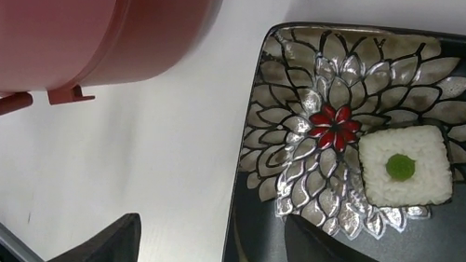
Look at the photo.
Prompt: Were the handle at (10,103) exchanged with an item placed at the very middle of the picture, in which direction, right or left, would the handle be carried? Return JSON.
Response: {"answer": "right"}

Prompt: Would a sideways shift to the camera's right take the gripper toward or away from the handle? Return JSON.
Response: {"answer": "away from"}

